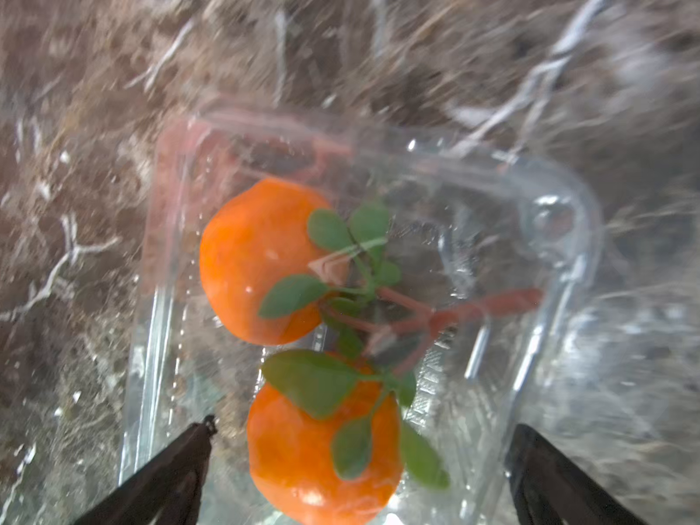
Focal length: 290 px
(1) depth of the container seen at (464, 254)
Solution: approximately 5.4 inches
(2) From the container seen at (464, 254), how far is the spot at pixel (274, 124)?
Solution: approximately 4.6 inches
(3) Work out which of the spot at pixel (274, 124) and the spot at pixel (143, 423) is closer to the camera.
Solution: the spot at pixel (274, 124)
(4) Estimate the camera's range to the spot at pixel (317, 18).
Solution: approximately 5.9 inches
